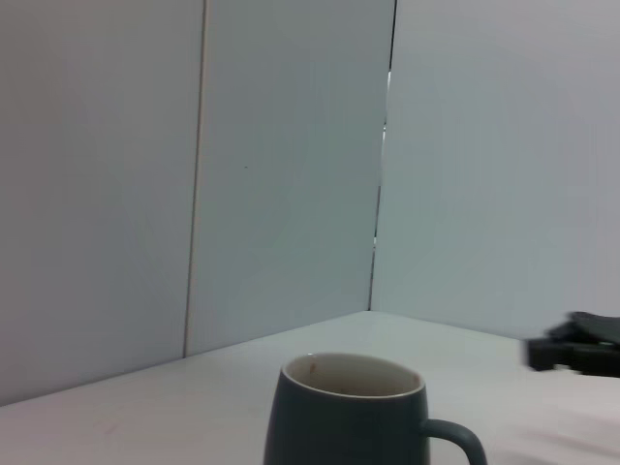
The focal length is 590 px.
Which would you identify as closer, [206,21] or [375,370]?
[375,370]

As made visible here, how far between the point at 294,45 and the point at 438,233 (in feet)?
1.202

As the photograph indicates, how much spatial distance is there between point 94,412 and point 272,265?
30.1 centimetres

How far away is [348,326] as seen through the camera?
0.827 metres

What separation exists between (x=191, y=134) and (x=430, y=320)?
0.506 m

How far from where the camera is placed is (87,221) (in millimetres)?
505

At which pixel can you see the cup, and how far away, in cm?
(351, 412), 29.0 cm

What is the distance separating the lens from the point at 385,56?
88.9 centimetres

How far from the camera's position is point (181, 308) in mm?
609

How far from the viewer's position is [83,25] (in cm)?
47.8

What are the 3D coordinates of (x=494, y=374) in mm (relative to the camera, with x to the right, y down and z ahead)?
(208, 152, 649)

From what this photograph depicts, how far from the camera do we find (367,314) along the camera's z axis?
924 millimetres

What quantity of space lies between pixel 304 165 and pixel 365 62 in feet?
0.659

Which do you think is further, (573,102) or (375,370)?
(573,102)

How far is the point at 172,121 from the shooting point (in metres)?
0.561

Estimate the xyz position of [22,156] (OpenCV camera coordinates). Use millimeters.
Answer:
(-214, -60, 454)

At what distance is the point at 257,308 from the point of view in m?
0.711

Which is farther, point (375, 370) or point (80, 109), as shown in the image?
point (80, 109)
